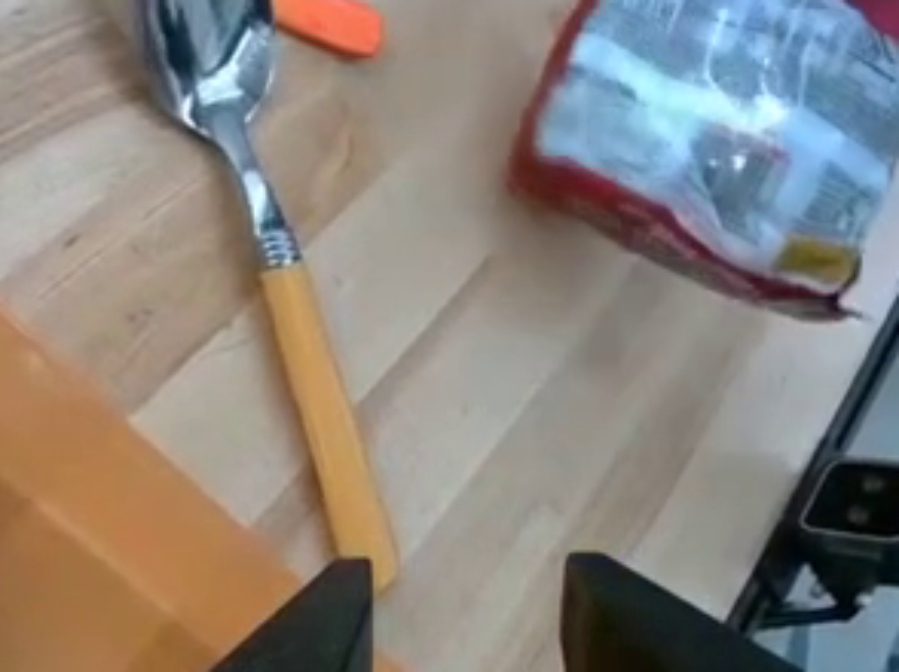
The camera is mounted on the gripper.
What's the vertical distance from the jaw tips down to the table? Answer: 145 mm
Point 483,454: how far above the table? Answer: 0 mm
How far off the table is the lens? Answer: 225 mm
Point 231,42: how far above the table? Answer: 17 mm
